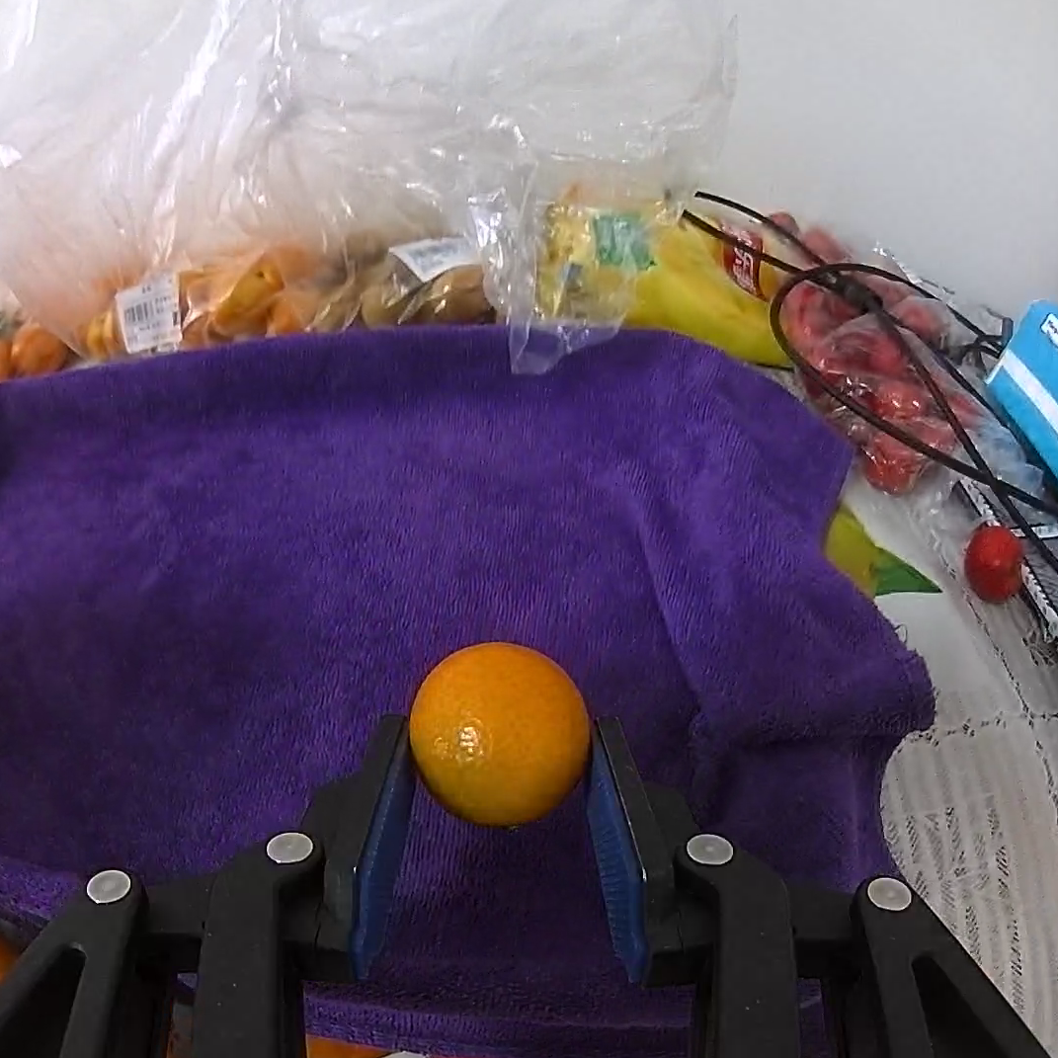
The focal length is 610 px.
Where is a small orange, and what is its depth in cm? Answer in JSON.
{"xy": [501, 734], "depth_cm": 10.0}
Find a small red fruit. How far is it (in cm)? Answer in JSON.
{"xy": [995, 551], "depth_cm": 15.9}
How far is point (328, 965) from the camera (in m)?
0.06
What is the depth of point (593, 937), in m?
0.11
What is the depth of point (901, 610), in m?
0.16
